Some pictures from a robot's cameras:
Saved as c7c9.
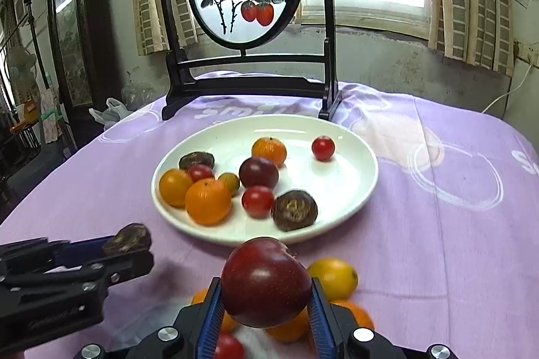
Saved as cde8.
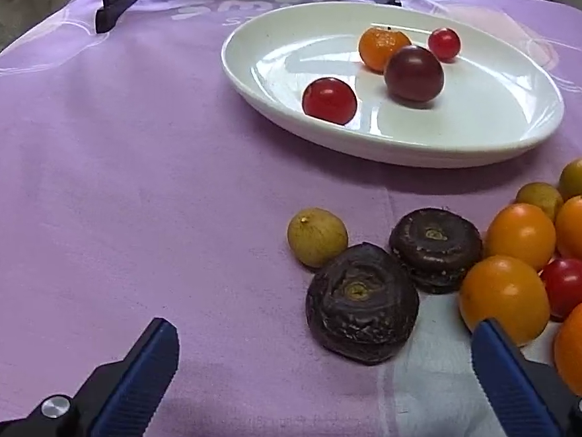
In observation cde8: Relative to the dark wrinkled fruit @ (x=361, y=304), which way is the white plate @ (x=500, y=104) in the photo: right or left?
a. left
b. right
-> b
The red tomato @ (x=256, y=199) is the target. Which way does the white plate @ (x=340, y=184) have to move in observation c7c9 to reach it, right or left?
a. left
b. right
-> a
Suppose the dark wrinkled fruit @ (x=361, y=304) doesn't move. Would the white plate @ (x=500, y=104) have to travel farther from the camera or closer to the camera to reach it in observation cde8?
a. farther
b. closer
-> b
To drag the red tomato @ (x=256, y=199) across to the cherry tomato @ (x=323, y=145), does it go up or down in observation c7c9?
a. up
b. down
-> a
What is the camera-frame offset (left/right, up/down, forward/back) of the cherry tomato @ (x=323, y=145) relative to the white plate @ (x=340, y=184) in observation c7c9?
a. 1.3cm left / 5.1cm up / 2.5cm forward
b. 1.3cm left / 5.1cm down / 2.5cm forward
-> a
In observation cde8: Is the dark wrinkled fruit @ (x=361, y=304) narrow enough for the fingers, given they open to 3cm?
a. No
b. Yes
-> a
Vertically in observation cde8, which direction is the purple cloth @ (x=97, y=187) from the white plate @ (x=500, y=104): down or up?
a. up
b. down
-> b
